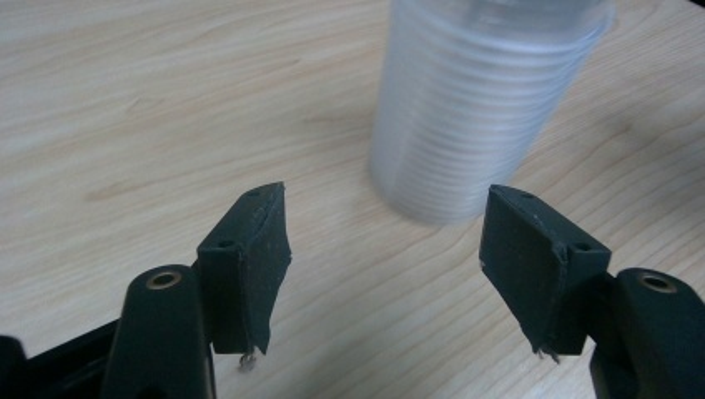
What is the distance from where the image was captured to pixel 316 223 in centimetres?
17.4

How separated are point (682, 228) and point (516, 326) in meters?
0.117

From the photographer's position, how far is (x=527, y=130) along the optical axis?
5.28 inches

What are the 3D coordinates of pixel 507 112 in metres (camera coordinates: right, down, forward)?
(0.053, -0.030, 0.122)

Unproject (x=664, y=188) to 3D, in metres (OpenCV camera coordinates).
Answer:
(0.179, -0.006, 0.203)

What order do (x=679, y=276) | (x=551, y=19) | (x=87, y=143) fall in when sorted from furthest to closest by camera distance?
(x=87, y=143) > (x=679, y=276) > (x=551, y=19)

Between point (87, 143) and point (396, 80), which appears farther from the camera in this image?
point (87, 143)

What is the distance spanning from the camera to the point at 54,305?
0.469 feet

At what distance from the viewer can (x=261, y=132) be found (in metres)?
0.207

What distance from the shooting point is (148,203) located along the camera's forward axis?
0.570 ft

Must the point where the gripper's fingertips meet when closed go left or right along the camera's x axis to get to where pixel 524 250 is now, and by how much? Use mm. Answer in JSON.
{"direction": "right", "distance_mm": 30}

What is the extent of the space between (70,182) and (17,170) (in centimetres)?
2.9

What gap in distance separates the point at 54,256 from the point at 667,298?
206 millimetres

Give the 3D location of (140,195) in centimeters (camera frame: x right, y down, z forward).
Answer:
(-10.4, -0.2, 17.6)

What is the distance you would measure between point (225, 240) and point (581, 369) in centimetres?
14.9

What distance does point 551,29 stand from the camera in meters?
0.101

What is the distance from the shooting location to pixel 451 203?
16.5cm

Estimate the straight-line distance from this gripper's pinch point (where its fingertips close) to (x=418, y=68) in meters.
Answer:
0.055

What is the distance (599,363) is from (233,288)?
71 millimetres

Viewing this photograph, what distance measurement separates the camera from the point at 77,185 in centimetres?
17.7

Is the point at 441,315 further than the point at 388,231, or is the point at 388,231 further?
the point at 388,231

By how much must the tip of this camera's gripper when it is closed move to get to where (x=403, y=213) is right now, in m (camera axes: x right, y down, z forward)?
(0.016, 0.001, 0.069)

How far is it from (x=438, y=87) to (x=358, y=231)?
78 millimetres

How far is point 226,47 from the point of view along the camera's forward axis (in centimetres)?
25.4

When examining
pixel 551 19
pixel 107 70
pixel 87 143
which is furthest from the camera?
pixel 107 70

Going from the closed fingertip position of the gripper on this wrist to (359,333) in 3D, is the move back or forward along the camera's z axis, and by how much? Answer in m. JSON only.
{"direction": "forward", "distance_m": 0.033}

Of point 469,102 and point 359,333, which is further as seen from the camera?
point 359,333
